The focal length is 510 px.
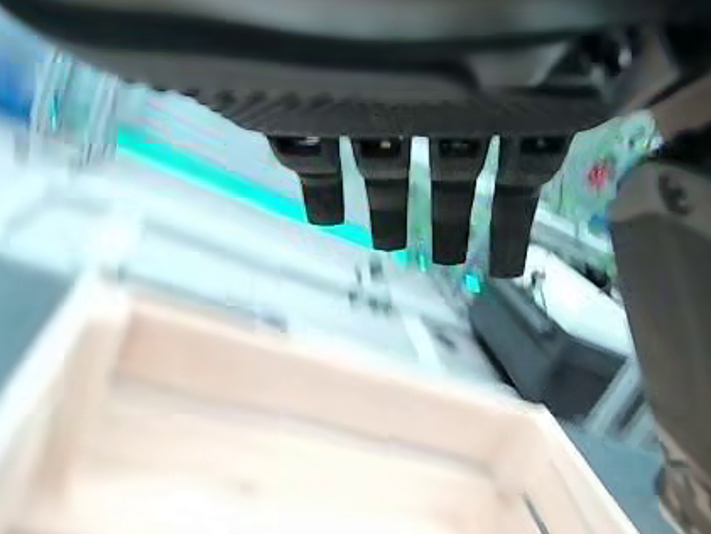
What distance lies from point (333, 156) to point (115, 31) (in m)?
0.072

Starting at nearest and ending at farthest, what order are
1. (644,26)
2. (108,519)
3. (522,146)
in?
(644,26) < (522,146) < (108,519)

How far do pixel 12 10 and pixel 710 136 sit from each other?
0.078 m

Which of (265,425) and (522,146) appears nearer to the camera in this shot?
(522,146)

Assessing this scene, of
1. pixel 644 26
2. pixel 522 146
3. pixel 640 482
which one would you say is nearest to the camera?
pixel 644 26

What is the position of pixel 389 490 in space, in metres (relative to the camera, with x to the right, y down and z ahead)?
(0.026, 0.172, 0.384)

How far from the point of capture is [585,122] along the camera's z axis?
0.229 feet

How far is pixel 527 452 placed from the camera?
0.394m

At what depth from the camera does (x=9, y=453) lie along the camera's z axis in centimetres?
22.2

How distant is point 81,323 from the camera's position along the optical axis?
29.1 centimetres

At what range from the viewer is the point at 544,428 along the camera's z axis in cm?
39.1

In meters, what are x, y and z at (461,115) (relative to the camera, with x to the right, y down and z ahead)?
(0.015, -0.021, 0.072)

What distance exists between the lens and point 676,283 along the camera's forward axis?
0.064 m

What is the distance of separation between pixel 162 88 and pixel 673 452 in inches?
3.65

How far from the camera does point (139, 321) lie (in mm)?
319

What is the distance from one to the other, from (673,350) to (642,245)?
0.016 m

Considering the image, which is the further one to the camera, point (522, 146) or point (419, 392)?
point (419, 392)

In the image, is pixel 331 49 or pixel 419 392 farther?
pixel 419 392

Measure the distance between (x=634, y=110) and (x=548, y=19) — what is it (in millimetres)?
21

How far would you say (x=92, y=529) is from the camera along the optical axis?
30.7cm

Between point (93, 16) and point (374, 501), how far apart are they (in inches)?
15.29

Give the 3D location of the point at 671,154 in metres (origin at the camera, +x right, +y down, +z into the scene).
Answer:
(0.039, -0.014, 0.061)

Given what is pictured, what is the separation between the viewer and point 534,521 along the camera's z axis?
0.373 metres
